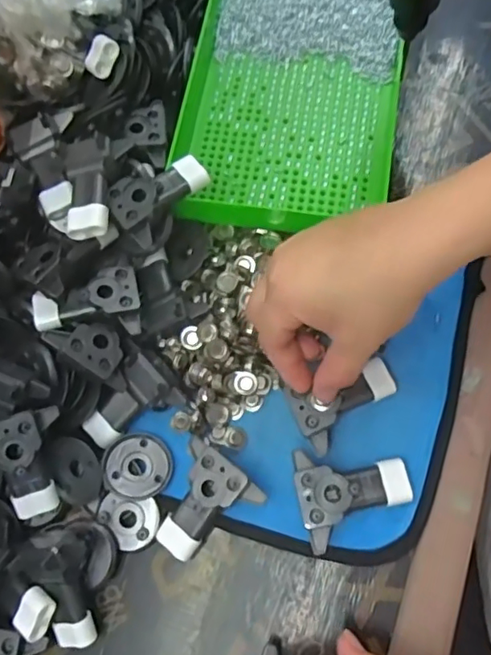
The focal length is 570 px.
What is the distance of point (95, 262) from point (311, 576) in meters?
0.238

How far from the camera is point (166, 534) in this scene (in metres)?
0.346

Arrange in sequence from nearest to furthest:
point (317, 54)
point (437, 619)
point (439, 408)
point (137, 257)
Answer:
point (437, 619) → point (439, 408) → point (137, 257) → point (317, 54)

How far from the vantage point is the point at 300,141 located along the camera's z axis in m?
0.409

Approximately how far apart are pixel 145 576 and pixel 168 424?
9.3cm

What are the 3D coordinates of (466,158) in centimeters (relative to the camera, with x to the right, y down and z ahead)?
(15.8, -12.1, 40.6)

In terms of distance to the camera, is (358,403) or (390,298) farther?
(358,403)

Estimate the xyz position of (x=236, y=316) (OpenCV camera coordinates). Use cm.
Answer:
(-0.6, -0.7, 37.5)

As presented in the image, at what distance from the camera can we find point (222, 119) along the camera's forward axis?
42.4cm

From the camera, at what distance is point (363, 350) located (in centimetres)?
29.1

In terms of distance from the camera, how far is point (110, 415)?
1.214 feet

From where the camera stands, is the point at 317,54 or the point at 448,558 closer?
the point at 448,558

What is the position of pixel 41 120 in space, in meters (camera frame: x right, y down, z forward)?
(-0.131, -0.133, 0.368)

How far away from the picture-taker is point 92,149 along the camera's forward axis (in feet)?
1.147

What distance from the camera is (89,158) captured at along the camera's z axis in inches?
13.81

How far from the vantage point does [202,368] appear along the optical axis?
1.224ft

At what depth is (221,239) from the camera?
15.91 inches

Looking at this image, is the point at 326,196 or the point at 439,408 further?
the point at 326,196

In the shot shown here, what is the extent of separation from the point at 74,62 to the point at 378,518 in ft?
1.158

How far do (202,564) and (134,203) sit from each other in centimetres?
22.5

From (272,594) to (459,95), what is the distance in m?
0.367

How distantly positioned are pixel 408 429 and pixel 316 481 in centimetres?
6.6

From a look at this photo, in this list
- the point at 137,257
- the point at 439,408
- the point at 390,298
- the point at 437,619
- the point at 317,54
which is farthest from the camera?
the point at 317,54
